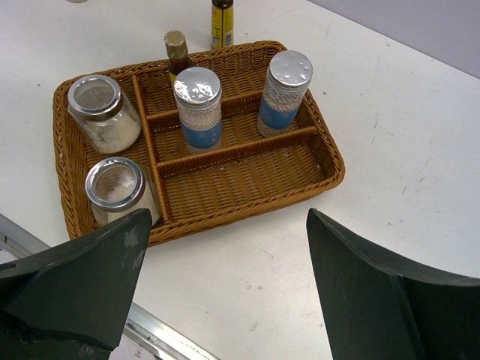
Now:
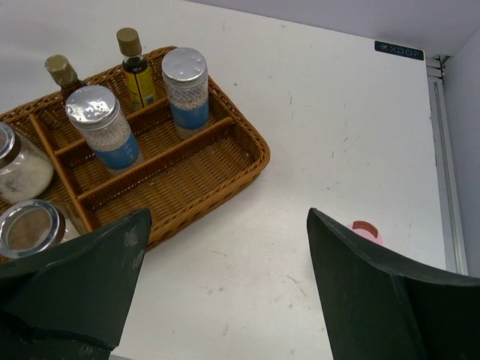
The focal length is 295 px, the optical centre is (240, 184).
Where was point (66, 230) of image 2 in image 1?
[144, 193]
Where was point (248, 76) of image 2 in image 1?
[339, 88]
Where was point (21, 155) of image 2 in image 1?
[120, 113]
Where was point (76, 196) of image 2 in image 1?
[156, 163]
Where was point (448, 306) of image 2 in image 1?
on the gripper
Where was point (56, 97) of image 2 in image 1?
[159, 65]
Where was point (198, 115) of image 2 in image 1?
[285, 118]
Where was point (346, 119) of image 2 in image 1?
[428, 159]
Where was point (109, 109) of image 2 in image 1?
[212, 94]
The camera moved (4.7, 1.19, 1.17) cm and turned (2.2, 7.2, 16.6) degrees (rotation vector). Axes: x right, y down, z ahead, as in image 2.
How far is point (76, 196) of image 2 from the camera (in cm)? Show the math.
Match in image 1: (156, 163)
Lens distortion: small
With the camera's turn undone = (156, 163) rotated by (-2.2, -7.2, -16.6) degrees = (114, 205)
Disparity in x = 114 - 76 = 38 px
Pixels from centre = 114 - 240 = -126 px
Depth = (focal length × move right - pixels from centre × move ahead) / disparity = (295 × 4.7 - (-126) × 1.17) / 38 = (1386.5 - (-147.42)) / 38 = 1533.92 / 38 = 40.4 cm
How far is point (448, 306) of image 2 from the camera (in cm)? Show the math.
Match in image 1: it moves with the camera, so can't triangulate
Depth by eye ≈ 5.0 cm
